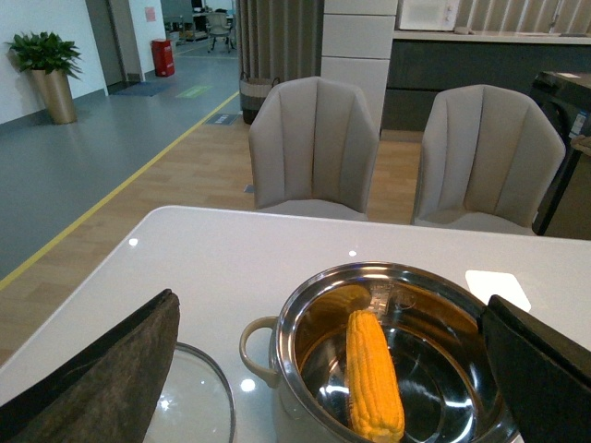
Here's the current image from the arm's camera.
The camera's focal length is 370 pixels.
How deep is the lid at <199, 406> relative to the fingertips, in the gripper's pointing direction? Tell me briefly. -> 203 millimeters from the fingertips.
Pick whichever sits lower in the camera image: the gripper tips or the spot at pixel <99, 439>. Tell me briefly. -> In the camera image, the spot at pixel <99, 439> appears lower than the gripper tips.
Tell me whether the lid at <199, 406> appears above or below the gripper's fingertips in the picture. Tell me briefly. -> In the picture, the lid at <199, 406> is below the gripper's fingertips.
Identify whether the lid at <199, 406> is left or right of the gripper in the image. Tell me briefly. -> Left!
